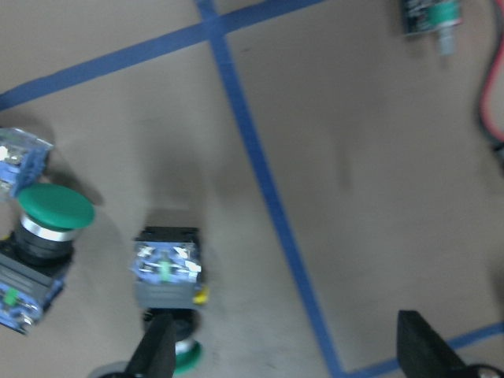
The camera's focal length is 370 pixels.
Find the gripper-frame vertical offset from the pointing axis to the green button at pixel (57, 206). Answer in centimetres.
up 4.5 centimetres
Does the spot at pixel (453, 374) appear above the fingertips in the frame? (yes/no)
no
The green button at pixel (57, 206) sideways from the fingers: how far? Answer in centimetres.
left 11.6 centimetres
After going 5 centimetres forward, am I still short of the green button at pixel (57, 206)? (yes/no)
no
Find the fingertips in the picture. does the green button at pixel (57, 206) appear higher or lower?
higher
